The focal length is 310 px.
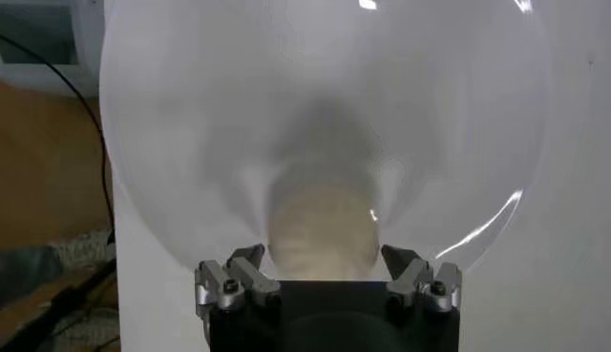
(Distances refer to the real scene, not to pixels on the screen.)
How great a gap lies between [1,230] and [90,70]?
25.65 inches

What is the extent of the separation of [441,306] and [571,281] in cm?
21.3

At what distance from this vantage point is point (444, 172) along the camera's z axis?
25.1 cm

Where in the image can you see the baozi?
(322, 225)

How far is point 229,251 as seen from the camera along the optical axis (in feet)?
0.80

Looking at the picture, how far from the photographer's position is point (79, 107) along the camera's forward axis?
3.055ft

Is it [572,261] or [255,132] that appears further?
[572,261]

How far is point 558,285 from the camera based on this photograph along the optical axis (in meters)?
0.27

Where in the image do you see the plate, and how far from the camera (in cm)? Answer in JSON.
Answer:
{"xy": [192, 124], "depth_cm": 23.5}

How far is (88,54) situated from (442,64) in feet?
2.60

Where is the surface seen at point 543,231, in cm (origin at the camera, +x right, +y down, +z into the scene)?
(20.1, 4.6, 26.6)

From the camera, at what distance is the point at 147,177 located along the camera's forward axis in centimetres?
22.8

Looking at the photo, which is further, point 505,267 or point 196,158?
point 505,267

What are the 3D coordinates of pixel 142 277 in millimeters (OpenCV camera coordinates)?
(-134, 81, 250)

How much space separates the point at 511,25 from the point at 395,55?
0.277 ft

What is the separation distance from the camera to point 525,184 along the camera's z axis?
0.24m

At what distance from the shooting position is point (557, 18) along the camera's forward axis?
9.71 inches

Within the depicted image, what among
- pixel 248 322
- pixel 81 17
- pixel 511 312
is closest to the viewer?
pixel 248 322

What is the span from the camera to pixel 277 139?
24.3 cm
